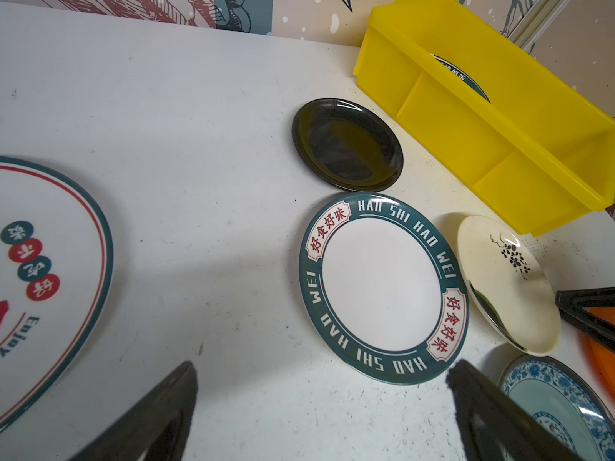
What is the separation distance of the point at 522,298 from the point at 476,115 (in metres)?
0.217

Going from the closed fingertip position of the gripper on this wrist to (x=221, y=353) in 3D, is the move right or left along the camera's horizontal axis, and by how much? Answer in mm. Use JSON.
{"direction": "left", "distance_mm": 71}

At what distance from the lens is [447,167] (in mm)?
373

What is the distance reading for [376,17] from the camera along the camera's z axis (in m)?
0.333

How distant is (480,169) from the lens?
1.107 feet

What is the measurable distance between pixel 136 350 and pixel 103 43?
34.5 centimetres

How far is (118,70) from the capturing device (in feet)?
1.026

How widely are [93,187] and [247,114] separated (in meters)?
0.176

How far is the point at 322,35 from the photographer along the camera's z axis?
464mm

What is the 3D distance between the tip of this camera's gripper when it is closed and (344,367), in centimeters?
14.4

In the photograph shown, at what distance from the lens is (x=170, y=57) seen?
1.127 feet

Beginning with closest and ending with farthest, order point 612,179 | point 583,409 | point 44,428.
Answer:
point 44,428
point 583,409
point 612,179

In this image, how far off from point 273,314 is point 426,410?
0.503ft

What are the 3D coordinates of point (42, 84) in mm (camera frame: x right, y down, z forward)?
(-272, -140, 280)

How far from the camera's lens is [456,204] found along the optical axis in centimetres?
34.6

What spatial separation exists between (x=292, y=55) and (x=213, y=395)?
435 millimetres

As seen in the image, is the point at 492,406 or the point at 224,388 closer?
the point at 492,406

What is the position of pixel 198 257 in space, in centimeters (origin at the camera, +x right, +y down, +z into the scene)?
(-9.5, 2.2, 23.6)

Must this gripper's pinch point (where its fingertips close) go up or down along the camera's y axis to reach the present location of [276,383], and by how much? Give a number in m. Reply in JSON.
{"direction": "down", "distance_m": 0.062}

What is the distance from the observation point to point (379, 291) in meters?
0.261

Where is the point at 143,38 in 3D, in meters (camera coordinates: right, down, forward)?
(-0.213, -0.236, 0.348)

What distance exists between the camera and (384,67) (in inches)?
14.39

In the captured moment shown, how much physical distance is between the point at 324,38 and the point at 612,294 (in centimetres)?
52.5

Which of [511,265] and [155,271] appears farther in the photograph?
[511,265]

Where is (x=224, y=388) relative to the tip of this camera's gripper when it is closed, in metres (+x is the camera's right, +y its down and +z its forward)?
(-0.065, 0.060, 0.102)

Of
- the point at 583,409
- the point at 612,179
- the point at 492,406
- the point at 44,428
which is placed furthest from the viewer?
the point at 612,179

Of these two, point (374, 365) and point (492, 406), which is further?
point (374, 365)
